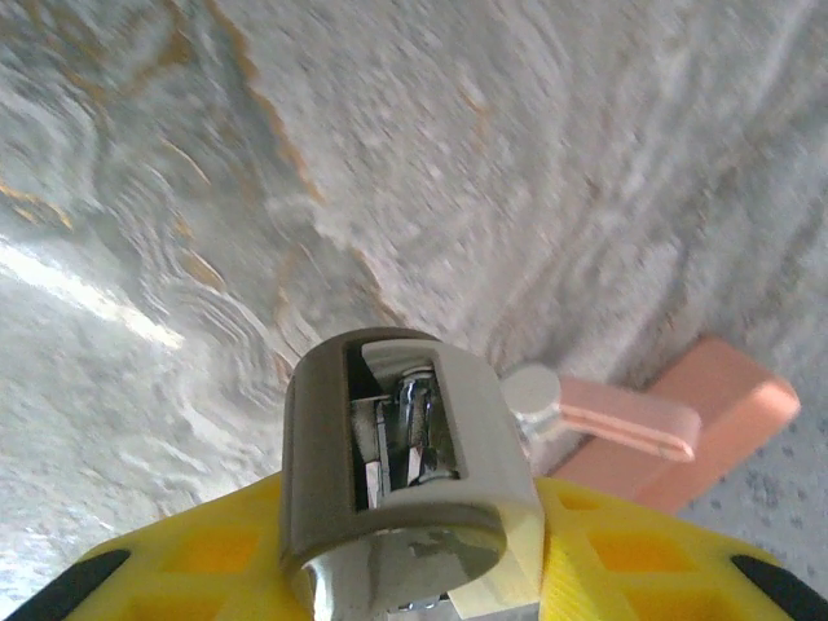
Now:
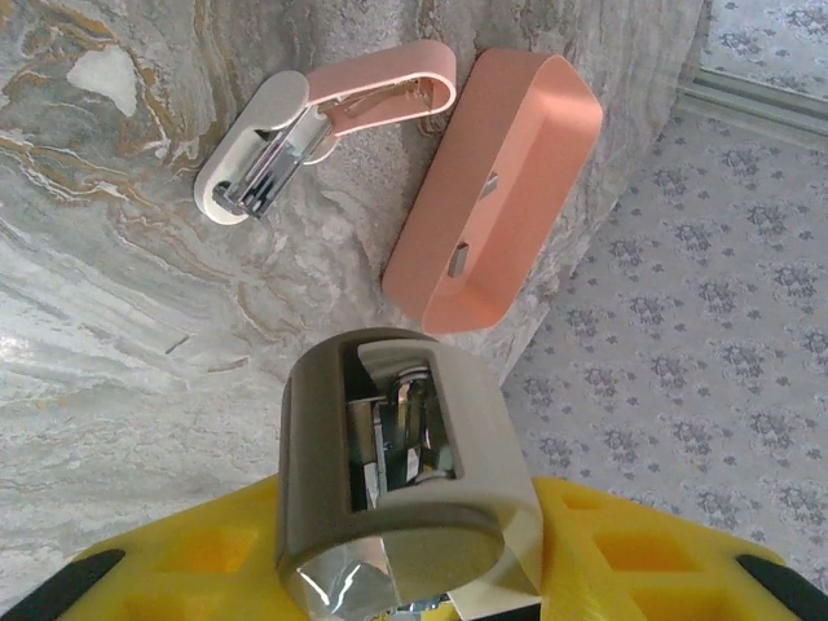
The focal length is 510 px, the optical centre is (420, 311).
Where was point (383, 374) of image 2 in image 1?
moved
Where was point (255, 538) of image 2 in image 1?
on the gripper
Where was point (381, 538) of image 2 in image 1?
moved
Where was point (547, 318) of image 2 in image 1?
hidden
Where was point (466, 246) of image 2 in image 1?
hidden
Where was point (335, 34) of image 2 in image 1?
[590, 333]
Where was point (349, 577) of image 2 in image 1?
moved
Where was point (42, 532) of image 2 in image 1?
out of view
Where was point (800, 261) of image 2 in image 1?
out of view
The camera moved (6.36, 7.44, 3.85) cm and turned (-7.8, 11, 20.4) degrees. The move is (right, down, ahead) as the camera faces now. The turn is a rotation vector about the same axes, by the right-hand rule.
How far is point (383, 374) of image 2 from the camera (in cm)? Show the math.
Match in image 1: it moved, so can't triangulate
Estimated depth ≈ 8.0 cm
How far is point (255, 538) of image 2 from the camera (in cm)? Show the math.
Match in image 1: it moves with the camera, so can't triangulate
Estimated depth ≈ 6.8 cm
